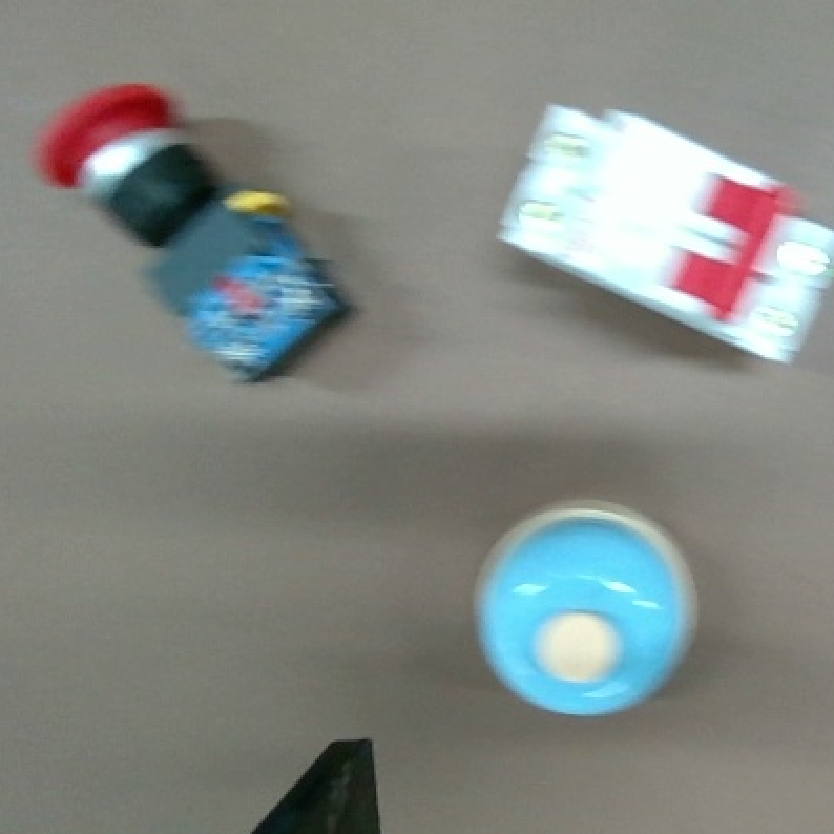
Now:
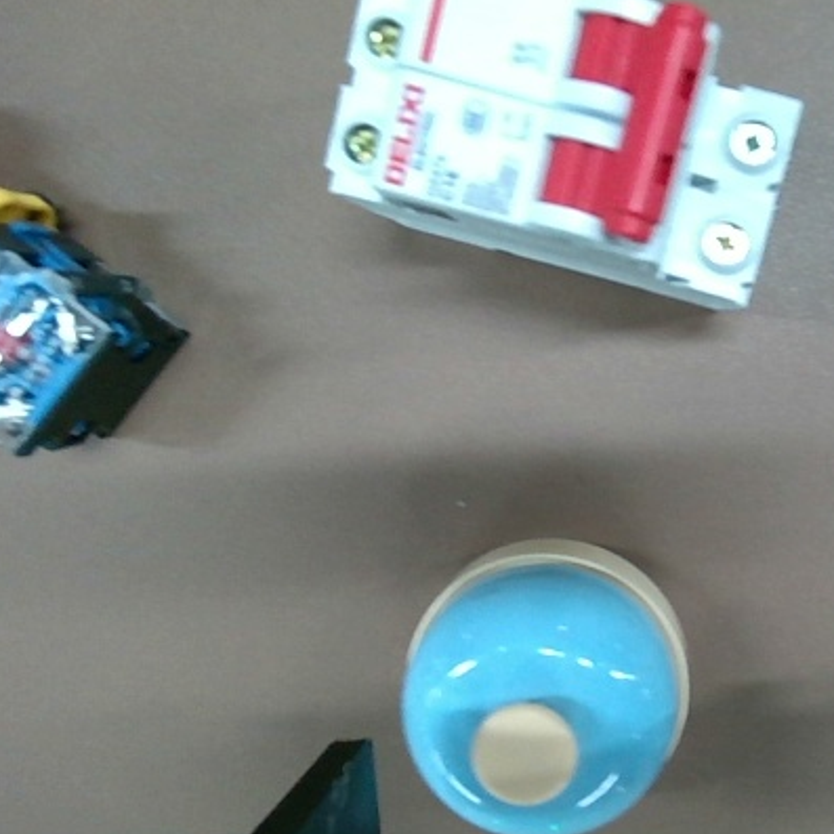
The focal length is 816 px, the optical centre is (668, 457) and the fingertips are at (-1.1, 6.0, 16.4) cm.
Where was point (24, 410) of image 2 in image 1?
[252, 353]
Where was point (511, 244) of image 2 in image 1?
[624, 294]
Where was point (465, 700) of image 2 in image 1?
[531, 607]
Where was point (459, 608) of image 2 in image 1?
[529, 543]
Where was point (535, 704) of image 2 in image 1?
[585, 613]
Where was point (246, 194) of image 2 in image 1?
[419, 213]
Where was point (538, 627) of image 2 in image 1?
[590, 563]
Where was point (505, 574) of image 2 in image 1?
[566, 522]
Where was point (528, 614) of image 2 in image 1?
[582, 553]
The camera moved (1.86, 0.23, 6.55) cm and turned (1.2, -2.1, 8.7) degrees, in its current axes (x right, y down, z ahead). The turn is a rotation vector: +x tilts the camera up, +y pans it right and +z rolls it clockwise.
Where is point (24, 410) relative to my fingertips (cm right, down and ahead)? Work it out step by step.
Match in image 1: (252, 353)
Lens distortion: small
Corrected for the turn = (252, 353) rotated by (-1.2, 2.1, -8.7) degrees = (280, 433)
Shift in x = 280 − 24 = 256 px
Pixels from centre = 280 − 668 = -388 px
Depth = (focal length × move right − pixels from centre × move ahead) ÷ shift = (816 × 1.86 − (-388) × 6.55) ÷ 256 = (1517.76 − (-2541.4)) ÷ 256 = 4059.16 ÷ 256 = 15.9 cm
Right of the camera ≈ -12.7 cm
Down from the camera ≈ -0.9 cm
Offset = (right, down, depth) − fingertips = (-12.7, -0.9, 15.9) − (-1.1, 6.0, 16.4) = (-11.6, -6.9, -0.5) cm
Between the fingers? no
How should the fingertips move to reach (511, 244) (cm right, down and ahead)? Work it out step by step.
Match in image 1: (624, 294)
Lens distortion: small
Corrected for the turn = (624, 294) rotated by (-1.2, 2.1, -8.7) degrees = (631, 318)
Shift in x = 631 − 511 = 120 px
Pixels from centre = 631 − 668 = -37 px
Depth = (focal length × move right − pixels from centre × move ahead) ÷ shift = (816 × 1.86 − (-37) × 6.55) ÷ 120 = (1517.76 − (-242.35)) ÷ 120 = 1760.11 ÷ 120 = 14.7 cm
Right of the camera = (x − centre x) × depth ÷ focal length = (511 − 668) × 14.7 ÷ 816 = -2.8 cm
Down from the camera = (y − centre y) × depth ÷ focal length = (244 − 457) × 14.7 ÷ 816 = -3.8 cm
Offset = (right, down, depth) − fingertips = (-2.8, -3.8, 14.7) − (-1.1, 6.0, 16.4) = (-1.7, -9.8, -1.7) cm
Between the fingers? no
